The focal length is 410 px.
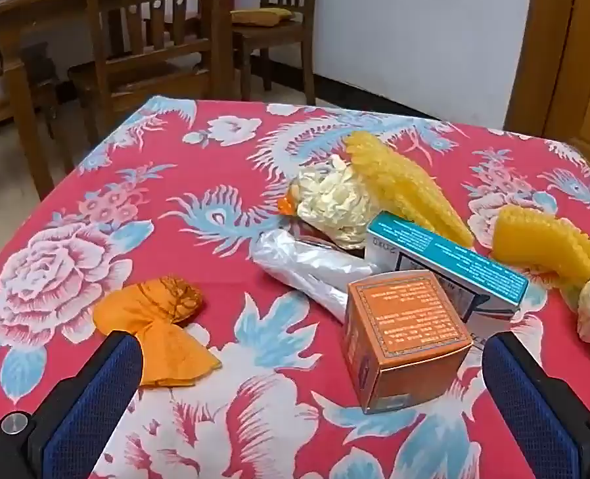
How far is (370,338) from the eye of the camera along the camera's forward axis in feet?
0.534

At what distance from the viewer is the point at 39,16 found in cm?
80.2

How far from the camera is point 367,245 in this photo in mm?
218

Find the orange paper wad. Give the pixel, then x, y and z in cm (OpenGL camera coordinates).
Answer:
[158, 325], at (-7.0, -4.4, -19.7)

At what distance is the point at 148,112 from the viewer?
459 mm

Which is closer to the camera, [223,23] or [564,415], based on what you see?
[564,415]

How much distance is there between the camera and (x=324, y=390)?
0.625ft

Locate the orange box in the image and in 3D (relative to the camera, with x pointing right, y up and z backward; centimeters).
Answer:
(401, 336), at (4.4, -4.1, -16.2)

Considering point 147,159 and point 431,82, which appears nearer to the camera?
point 147,159

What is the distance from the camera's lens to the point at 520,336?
0.694 feet

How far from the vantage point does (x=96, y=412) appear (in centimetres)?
8.1

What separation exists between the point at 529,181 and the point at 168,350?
356 mm

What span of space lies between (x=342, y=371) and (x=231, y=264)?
0.336 ft

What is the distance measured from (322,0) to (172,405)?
1942 mm

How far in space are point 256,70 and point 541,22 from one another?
1.576 meters

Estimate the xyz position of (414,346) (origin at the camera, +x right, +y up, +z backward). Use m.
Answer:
(0.049, -0.045, -0.158)

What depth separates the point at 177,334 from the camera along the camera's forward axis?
0.199 meters

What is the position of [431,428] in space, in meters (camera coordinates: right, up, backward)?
(0.064, -0.092, -0.172)

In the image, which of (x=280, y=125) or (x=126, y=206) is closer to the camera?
(x=126, y=206)
